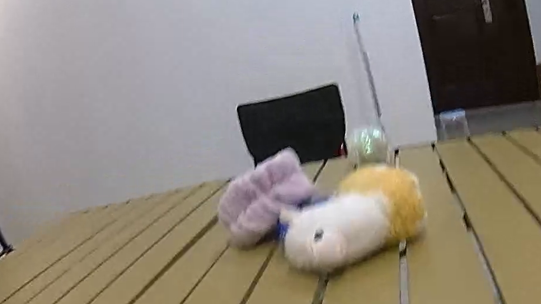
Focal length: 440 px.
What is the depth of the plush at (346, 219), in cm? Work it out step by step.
True span ~ 11.6 cm
Endpoints: (284, 244), (420, 190)
Apparent span = sqrt((420 - 284)**2 + (244 - 190)**2) = 146 px
Distance from the camera = focal length * true span / apparent span = 440 * 11.6 / 146 = 35.0 cm
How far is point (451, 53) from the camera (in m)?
3.811
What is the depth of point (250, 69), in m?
1.871
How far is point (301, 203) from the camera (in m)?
0.418
